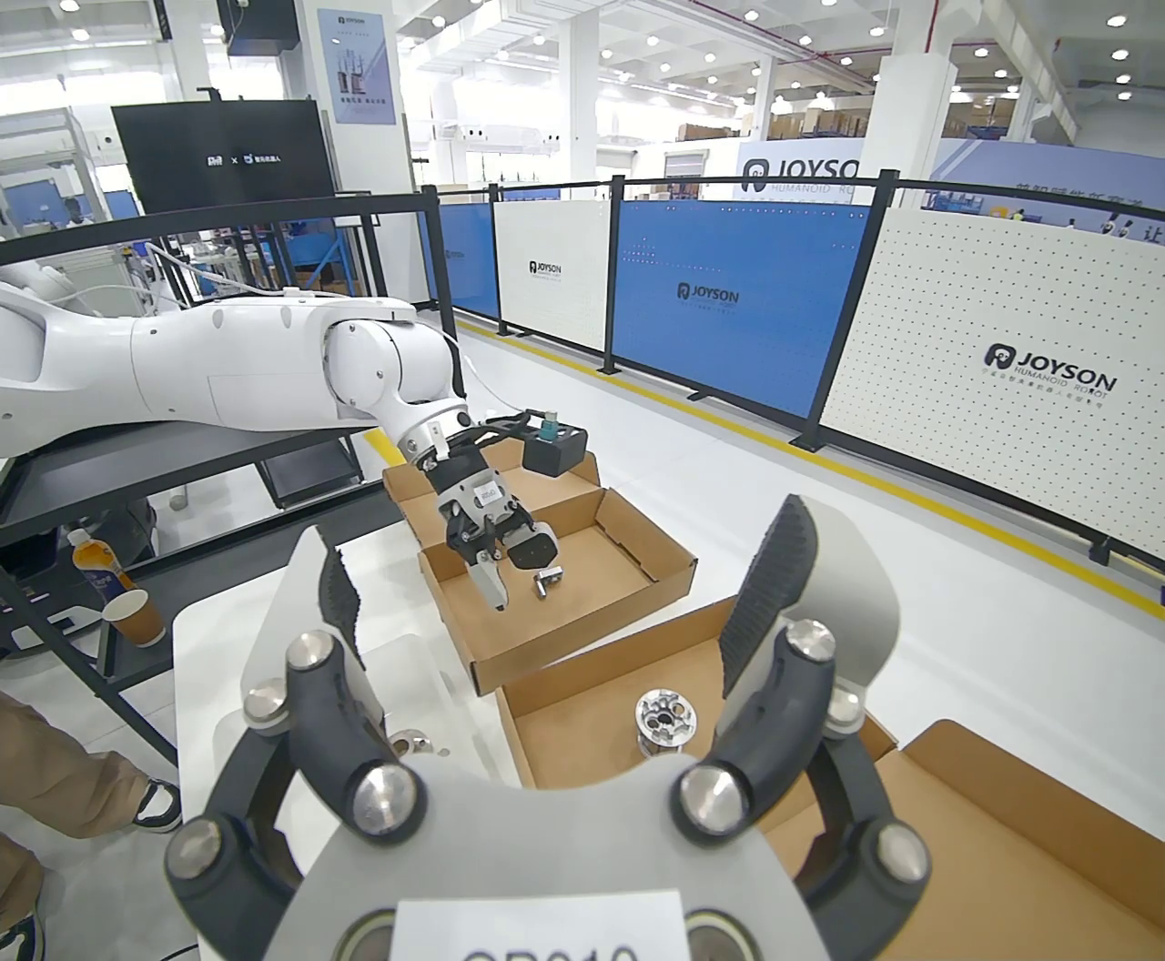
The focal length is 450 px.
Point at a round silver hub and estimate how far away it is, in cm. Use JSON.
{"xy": [665, 715], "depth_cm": 43.4}
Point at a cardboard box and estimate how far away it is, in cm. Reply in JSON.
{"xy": [624, 569], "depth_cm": 63.8}
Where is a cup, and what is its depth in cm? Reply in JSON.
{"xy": [131, 612], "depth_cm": 59.0}
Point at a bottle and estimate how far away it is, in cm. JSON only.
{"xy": [95, 559], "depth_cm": 75.6}
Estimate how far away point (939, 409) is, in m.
1.384
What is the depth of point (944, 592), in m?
1.114
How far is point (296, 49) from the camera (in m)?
3.793
